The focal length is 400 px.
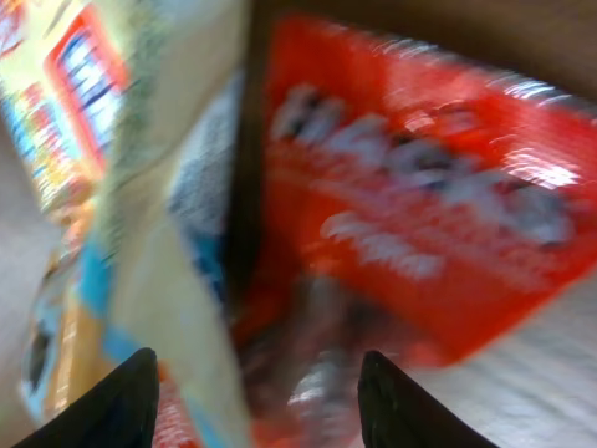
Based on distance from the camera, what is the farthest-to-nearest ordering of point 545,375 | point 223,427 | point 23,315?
point 23,315 → point 545,375 → point 223,427

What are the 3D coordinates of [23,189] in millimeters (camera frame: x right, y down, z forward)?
(-138, -17, 187)

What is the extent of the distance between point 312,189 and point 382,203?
0.020 meters

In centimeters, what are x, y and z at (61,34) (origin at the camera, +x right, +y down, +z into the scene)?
(-7.6, -6.1, 12.2)

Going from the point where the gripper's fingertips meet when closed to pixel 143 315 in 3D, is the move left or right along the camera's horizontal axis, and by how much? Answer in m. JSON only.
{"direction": "left", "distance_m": 0.034}

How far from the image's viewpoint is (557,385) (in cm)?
15.5

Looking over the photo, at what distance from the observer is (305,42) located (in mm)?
120

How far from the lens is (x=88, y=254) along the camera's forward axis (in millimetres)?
111

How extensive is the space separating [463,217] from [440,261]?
0.014m

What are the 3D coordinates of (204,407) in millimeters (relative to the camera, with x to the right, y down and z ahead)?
(-26, 50, 109)

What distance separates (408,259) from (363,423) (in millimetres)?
44

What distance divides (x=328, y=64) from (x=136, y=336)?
0.317 feet

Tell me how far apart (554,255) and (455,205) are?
0.097 feet

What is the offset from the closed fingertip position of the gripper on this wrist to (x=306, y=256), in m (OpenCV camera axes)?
(0.012, -0.025, 0.026)

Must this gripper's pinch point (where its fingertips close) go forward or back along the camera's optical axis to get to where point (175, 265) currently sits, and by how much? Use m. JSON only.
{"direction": "forward", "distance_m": 0.024}

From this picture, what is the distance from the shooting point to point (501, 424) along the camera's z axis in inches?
6.50

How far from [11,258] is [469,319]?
0.720ft

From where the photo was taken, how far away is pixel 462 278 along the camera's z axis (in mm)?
115

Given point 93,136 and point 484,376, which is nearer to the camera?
point 93,136

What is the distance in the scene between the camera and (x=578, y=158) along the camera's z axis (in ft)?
0.383

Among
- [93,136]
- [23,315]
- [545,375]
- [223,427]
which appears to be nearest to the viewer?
[223,427]

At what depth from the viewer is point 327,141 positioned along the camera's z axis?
0.121m

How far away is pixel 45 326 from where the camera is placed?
125 millimetres

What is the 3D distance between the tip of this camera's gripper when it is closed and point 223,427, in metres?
0.029

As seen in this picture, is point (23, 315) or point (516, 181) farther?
point (23, 315)

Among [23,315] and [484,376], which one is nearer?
[484,376]

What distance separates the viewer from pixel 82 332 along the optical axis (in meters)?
0.107
